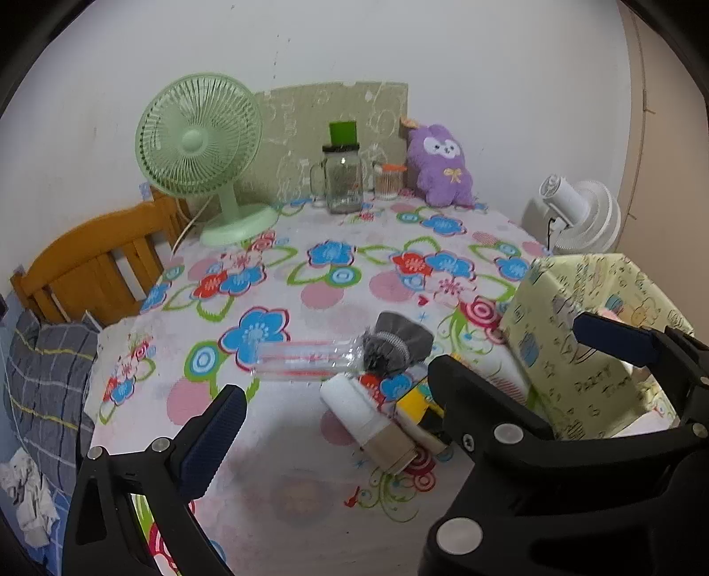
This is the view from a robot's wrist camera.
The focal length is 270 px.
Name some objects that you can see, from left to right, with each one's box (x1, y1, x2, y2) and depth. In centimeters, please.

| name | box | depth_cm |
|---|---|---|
| green desk fan | [136, 73, 278, 246] | 28.5 |
| clear plastic package | [252, 336, 364, 381] | 23.6 |
| small glass jar | [311, 144, 363, 214] | 45.9 |
| gray cloth | [364, 311, 434, 377] | 21.8 |
| purple plush toy | [402, 119, 474, 207] | 50.7 |

